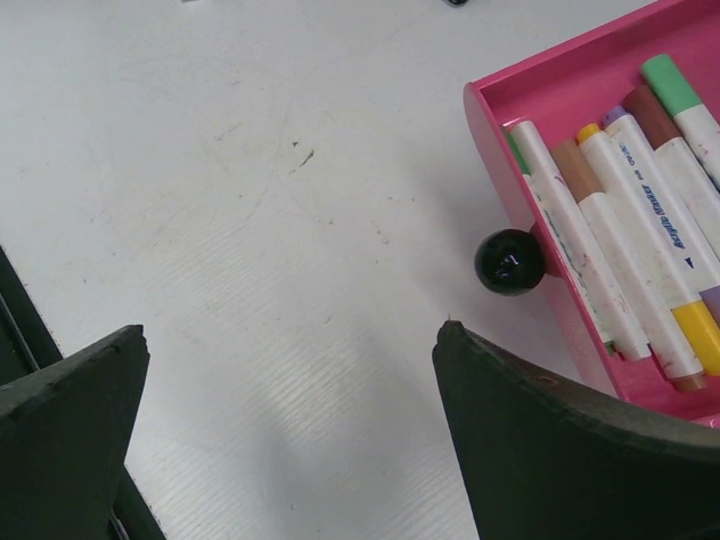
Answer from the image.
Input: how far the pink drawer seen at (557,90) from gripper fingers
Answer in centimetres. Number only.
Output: 19.7
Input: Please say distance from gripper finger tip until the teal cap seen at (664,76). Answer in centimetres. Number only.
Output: 21.8
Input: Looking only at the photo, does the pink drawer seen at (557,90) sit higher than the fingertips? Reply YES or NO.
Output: YES
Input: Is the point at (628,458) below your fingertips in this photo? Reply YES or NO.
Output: YES
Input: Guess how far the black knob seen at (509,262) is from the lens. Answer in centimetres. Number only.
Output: 21.5
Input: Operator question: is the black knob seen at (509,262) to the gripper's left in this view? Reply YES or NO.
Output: NO
